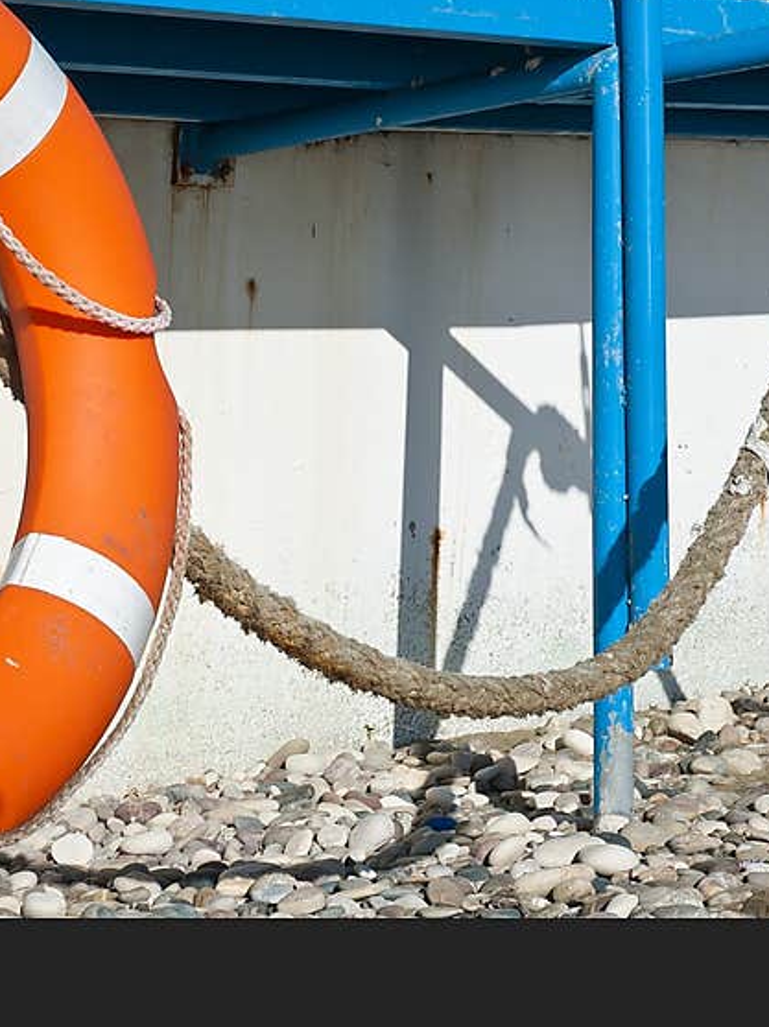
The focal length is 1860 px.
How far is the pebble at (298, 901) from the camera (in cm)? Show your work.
Edge pixels: (277, 904), (326, 901)
Physical span ≈ 8.7 cm
Apparent span = √((326 - 277)² + (904 - 901)²) = 49 px
Depth = focal length × physical span / apparent span = 1860 × 8.7 / 49 = 330.2 cm
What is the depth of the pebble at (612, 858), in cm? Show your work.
Edge pixels: (579, 856), (638, 864)
Physical span ≈ 11.2 cm
Apparent span = √((638 - 579)² + (864 - 856)²) = 60 px
Depth = focal length × physical span / apparent span = 1860 × 11.2 / 60 = 347.2 cm
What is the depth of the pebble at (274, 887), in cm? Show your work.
Edge pixels: (250, 889), (295, 889)
Physical span ≈ 8.3 cm
Apparent span = 295 - 250 = 45 px
Depth = focal length × physical span / apparent span = 1860 × 8.3 / 45 = 343.1 cm
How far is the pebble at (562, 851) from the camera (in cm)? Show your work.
Edge pixels: (538, 848), (599, 842)
Physical span ≈ 11.7 cm
Apparent span = √((599 - 538)² + (848 - 842)²) = 61 px
Depth = focal length × physical span / apparent span = 1860 × 11.7 / 61 = 356.8 cm
